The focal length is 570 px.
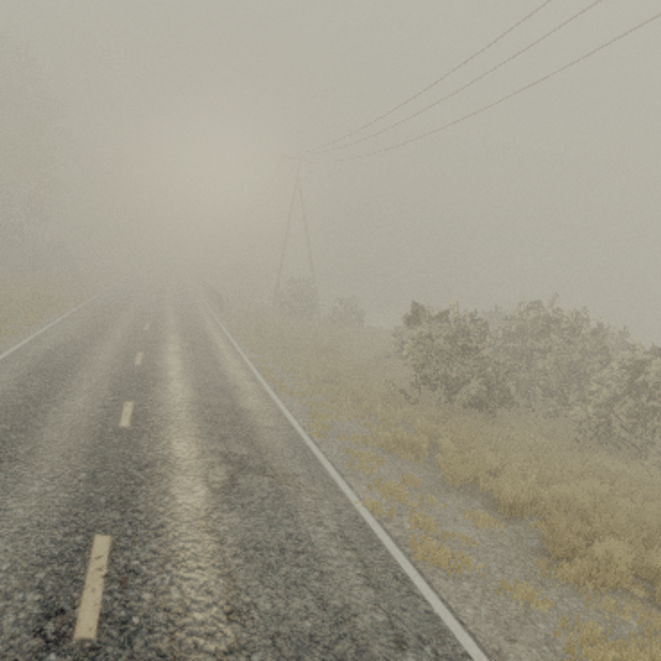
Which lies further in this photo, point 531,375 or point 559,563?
point 531,375

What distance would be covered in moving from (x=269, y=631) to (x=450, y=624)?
200 cm

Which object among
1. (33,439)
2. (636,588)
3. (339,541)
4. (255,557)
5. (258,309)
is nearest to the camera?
(255,557)

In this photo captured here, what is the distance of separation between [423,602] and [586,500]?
458 centimetres

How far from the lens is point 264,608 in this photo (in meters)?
5.88

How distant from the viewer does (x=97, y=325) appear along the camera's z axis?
884 inches

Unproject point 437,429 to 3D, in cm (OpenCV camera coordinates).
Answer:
(244, 224, 1406)

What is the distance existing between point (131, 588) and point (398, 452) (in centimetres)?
758

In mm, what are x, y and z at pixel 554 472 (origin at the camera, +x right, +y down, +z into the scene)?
(4265, 2674, 11970)

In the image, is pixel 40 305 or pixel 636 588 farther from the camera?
pixel 40 305

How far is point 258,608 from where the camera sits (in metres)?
5.86

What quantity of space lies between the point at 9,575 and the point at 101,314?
868 inches

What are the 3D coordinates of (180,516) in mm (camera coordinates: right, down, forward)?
(-1942, 2337, 7397)

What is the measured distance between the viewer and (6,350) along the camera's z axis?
53.4ft

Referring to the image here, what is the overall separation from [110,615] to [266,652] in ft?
4.70

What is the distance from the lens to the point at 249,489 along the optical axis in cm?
870

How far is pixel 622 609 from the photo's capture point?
7699 mm

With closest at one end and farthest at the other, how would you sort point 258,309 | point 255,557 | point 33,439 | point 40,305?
point 255,557, point 33,439, point 40,305, point 258,309

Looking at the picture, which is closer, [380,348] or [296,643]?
[296,643]

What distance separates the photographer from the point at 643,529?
32.2ft

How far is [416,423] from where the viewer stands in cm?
1486

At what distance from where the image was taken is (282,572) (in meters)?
6.61
